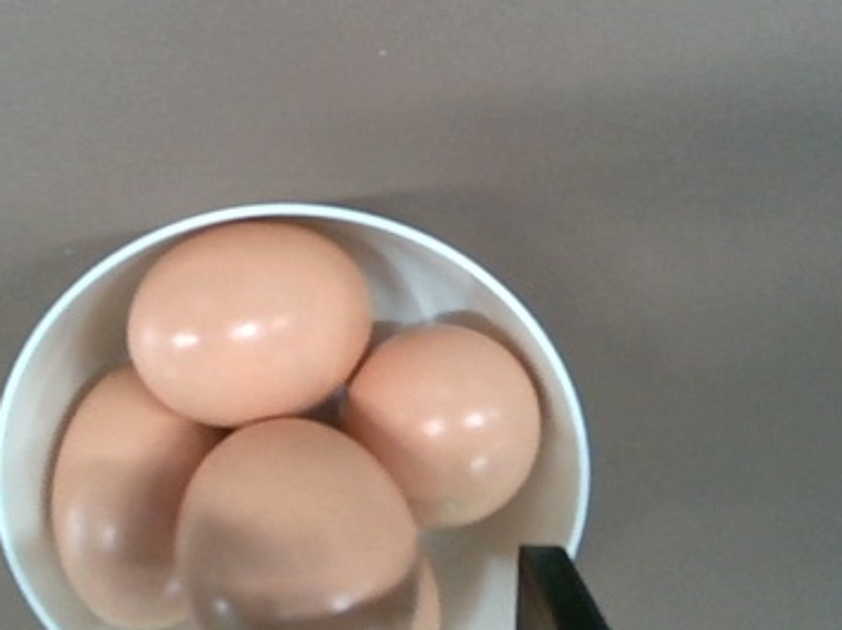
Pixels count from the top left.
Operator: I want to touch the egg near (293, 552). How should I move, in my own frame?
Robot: Right: 0.3 inches, then up: 0.2 inches, then back: 0.3 inches.
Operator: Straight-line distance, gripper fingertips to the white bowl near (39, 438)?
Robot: 2.3 inches.
